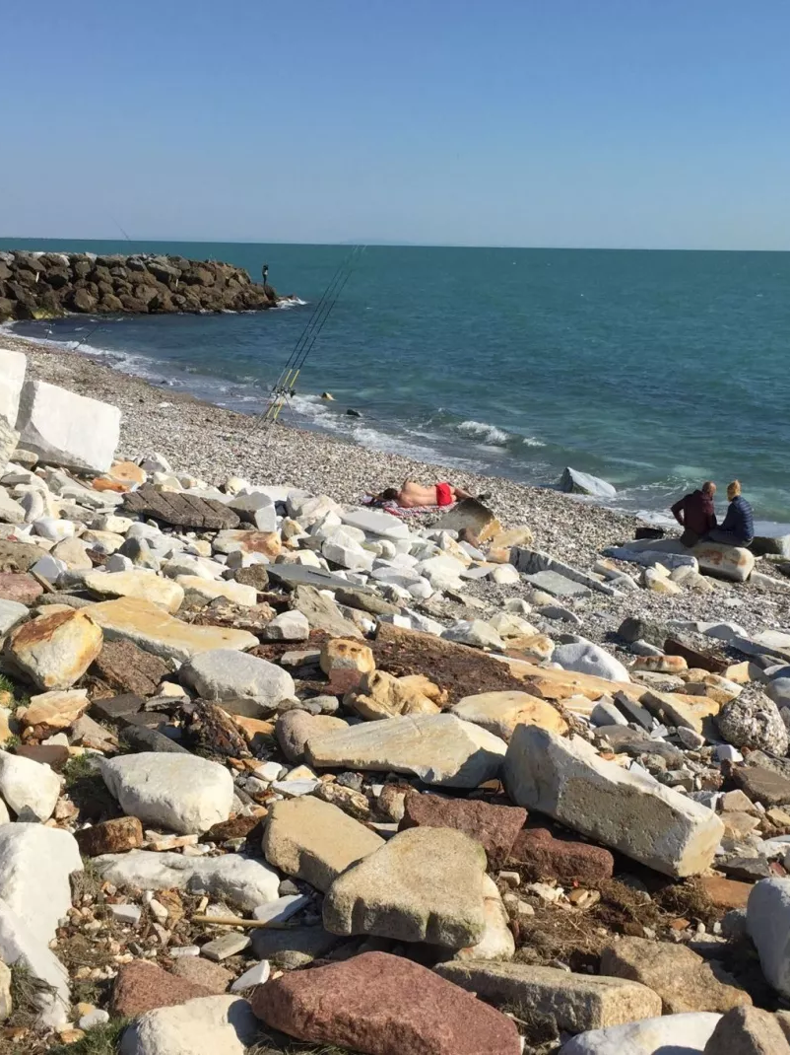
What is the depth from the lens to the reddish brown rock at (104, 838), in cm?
423.0
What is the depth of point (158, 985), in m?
3.365
